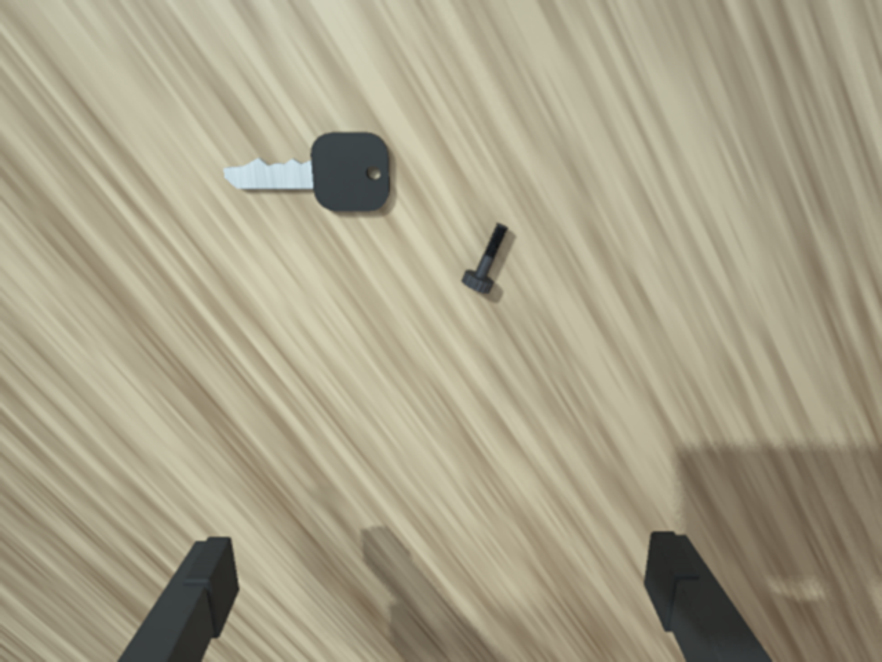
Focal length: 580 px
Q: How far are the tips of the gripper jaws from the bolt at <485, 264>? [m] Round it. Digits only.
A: 0.08
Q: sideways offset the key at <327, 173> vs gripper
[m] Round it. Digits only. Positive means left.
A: +0.03
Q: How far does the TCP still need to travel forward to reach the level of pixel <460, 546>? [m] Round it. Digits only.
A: 0.06
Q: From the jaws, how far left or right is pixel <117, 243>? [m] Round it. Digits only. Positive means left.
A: +0.10
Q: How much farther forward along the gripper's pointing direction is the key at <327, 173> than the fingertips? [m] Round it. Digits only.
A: 0.05
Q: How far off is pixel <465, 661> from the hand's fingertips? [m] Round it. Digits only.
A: 0.13
